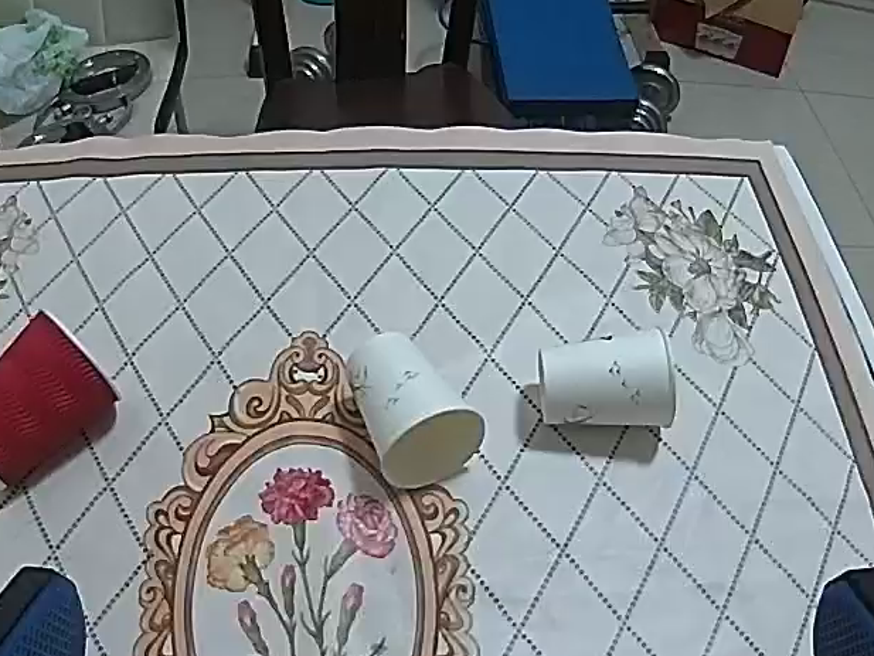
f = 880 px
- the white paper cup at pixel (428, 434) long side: 106 mm.
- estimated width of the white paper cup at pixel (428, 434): 60 mm.
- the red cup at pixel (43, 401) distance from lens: 535 mm.
